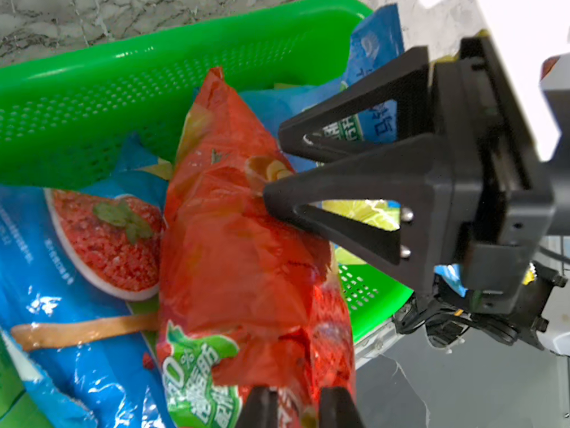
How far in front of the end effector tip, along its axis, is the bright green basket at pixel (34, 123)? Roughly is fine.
I'd say 7 in.
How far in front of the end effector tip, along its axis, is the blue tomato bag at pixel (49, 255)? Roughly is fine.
I'd say 2 in.
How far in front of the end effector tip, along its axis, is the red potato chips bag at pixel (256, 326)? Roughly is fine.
I'd say 1 in.
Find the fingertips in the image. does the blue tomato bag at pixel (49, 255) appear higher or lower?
The blue tomato bag at pixel (49, 255) is higher in the image.
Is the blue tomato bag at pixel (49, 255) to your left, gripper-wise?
yes
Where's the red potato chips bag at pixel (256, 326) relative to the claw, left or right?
Left, no doubt.
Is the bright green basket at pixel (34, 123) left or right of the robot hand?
Going by the photo, left.
